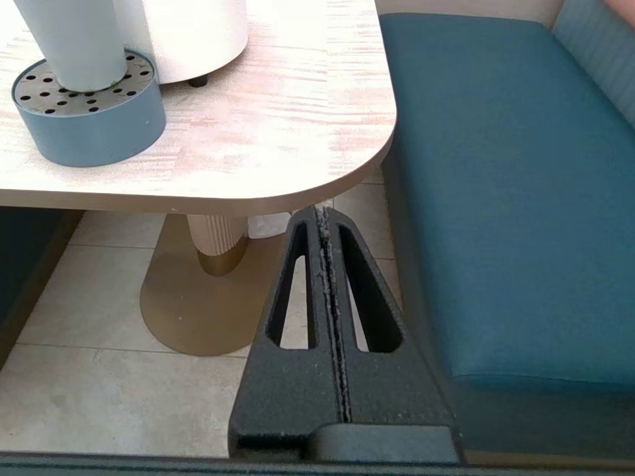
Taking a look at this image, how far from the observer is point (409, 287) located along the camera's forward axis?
0.856m

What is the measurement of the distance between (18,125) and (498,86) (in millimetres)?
1033

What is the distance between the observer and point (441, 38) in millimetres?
1248

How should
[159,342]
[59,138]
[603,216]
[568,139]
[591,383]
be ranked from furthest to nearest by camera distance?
1. [159,342]
2. [568,139]
3. [603,216]
4. [591,383]
5. [59,138]

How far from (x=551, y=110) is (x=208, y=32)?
0.883 metres

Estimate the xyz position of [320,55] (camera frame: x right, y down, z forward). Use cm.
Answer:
(0.2, -21.6, 50.6)

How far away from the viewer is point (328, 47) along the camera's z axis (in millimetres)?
517

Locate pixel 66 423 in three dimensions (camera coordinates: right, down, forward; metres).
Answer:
(-0.562, 0.416, 0.899)

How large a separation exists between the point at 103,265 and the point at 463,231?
97.4 centimetres

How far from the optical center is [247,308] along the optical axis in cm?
112.2

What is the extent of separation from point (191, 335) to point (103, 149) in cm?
80.1

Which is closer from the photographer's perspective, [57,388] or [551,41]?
[57,388]

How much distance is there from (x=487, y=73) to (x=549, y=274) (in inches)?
25.21

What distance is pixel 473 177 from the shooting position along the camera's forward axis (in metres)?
0.847

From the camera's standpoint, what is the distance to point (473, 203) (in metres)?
0.798

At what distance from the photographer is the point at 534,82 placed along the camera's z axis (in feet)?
3.607

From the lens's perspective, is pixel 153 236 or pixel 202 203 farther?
pixel 153 236

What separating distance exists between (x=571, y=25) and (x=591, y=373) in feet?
3.499

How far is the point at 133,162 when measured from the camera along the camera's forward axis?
1.178 ft

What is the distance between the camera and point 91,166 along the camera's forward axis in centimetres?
35.2

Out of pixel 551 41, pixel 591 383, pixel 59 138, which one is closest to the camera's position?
pixel 59 138

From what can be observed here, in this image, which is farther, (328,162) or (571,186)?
(571,186)

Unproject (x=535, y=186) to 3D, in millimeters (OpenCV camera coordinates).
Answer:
(406, -97, 834)
